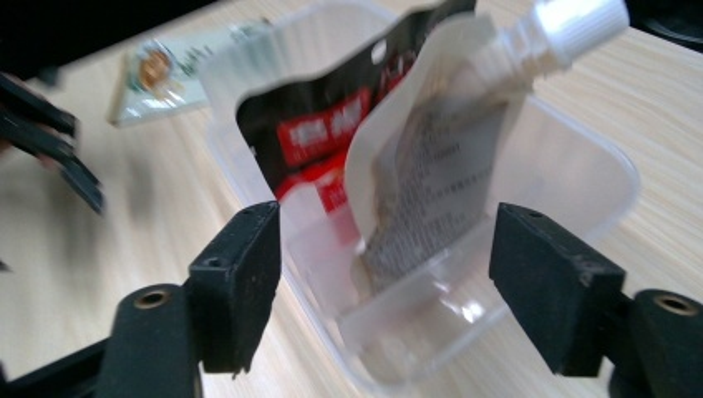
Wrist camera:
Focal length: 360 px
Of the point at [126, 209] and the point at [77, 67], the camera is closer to the point at [126, 209].
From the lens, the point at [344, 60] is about 12.8 centimeters away.
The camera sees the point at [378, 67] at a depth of 14.3 centimeters.
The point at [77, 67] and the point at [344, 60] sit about 48.9 centimeters from each other.
